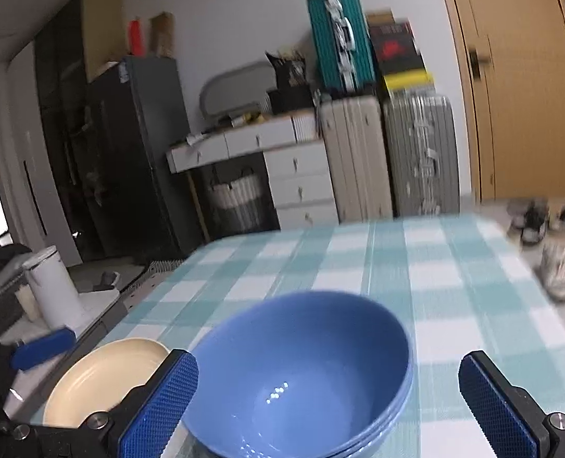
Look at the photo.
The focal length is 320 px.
Prompt: How much deeper does pixel (118, 185) sit in the image than pixel (154, 398)?
Response: 202.7 centimetres

Prompt: Do you think pixel (363, 121) or pixel (479, 323) is closer to the camera?
Response: Pixel (479, 323)

Prompt: In three-dimensional space, how far apart are pixel (352, 453) and pixel (118, 185)?
Response: 236.9 centimetres

Prompt: Please determine how far apart pixel (154, 398) and pixel (363, 121) are.
Response: 159.3 centimetres

Prompt: Check whether pixel (452, 231) lies at a greater depth than pixel (229, 188).
Response: No

